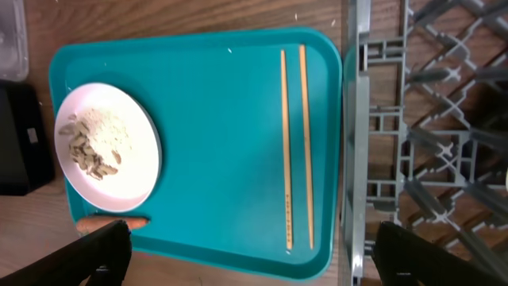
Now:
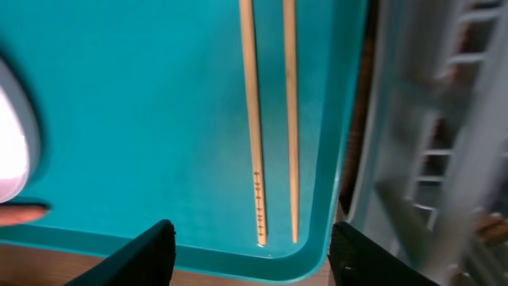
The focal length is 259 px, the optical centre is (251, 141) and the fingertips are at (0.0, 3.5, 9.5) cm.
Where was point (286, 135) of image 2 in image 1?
[305, 173]
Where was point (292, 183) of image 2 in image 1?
[309, 204]
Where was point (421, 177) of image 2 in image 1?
[383, 198]
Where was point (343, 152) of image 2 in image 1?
[335, 182]
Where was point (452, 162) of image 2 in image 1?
[398, 188]
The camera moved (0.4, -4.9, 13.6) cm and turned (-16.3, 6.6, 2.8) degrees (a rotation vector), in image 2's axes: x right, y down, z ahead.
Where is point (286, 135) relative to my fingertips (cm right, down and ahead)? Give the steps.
Same point in image 1: (305, 173)
Lens distortion: small
Without the rotation = (305, 173) rotated by (16.3, -6.6, -2.8) degrees = (274, 97)
Shift in y = 97 − 135 = -38 px
Pixels from centre = 97 − 141 = -44 px
Depth = (focal length × move down − pixels from centre × move ahead) ÷ shift = (259 × (-4.9) − (-44) × 13.6) ÷ (-38) = (-1269.1 − (-598.4)) ÷ (-38) = -670.7 ÷ (-38) = 17.7 cm
Right of the camera = (x − centre x) × depth ÷ focal length = (286 − 251) × 17.7 ÷ 259 = 2.4 cm
Down from the camera = (y − centre y) × depth ÷ focal length = (135 − 141) × 17.7 ÷ 259 = -0.4 cm
From the fingertips = (right, down, depth) − fingertips = (2.4, -0.4, 17.7) − (0.0, 3.5, 9.5) = (2.4, -3.9, 8.2) cm
Would closing now pinch that exact spot? no
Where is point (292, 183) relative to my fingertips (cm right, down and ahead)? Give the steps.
Same point in image 1: (309, 204)
Lens distortion: small
Without the rotation = (309, 204) rotated by (16.3, -6.6, -2.8) degrees = (278, 127)
Shift in y = 127 − 183 = -56 px
Pixels from centre = 127 − 141 = -14 px
Depth = (focal length × move down − pixels from centre × move ahead) ÷ shift = (259 × (-4.9) − (-14) × 13.6) ÷ (-56) = (-1269.1 − (-190.4)) ÷ (-56) = -1078.7 ÷ (-56) = 19.3 cm
Right of the camera = (x − centre x) × depth ÷ focal length = (292 − 251) × 19.3 ÷ 259 = 3.1 cm
Down from the camera = (y − centre y) × depth ÷ focal length = (183 − 141) × 19.3 ÷ 259 = 3.1 cm
From the fingertips = (right, down, depth) − fingertips = (3.1, 3.1, 19.3) − (0.0, 3.5, 9.5) = (3.1, -0.4, 9.8) cm
Would closing now pinch that exact spot? no
